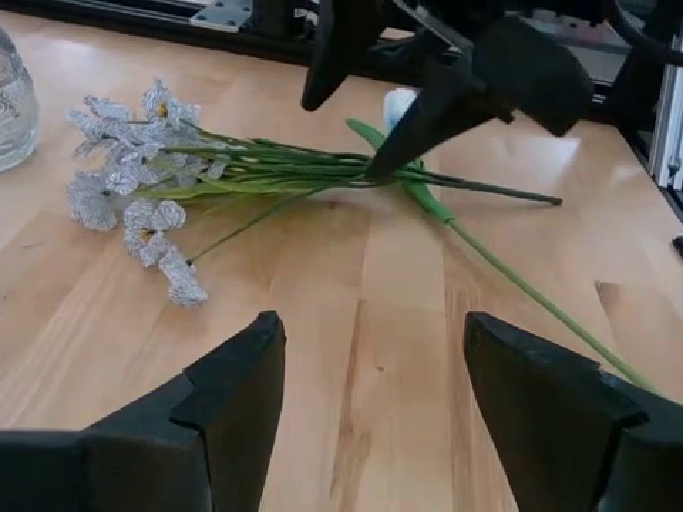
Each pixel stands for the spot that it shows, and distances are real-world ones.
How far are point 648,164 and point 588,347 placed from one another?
264mm

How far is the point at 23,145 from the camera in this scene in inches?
11.36

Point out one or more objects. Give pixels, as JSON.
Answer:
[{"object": "loose flowers", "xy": [144, 192]}]

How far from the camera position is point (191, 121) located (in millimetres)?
270

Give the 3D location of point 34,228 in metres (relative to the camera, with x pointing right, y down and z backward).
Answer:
(-0.171, -0.016, -0.251)

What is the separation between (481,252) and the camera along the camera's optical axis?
0.940 feet

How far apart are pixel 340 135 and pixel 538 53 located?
8.46 inches

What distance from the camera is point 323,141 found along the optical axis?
36.9 cm

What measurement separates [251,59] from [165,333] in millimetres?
356

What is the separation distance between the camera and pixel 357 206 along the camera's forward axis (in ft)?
1.01

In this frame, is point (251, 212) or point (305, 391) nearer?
point (305, 391)

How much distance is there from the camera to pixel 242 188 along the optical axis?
0.27m

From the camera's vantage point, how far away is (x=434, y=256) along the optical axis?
0.28 meters

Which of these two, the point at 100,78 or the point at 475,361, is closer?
the point at 475,361

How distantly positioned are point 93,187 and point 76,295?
6.7cm

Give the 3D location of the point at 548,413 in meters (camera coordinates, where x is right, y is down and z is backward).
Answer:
(0.032, 0.025, -0.073)

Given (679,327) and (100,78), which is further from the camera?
(100,78)

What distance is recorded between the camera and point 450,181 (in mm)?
330
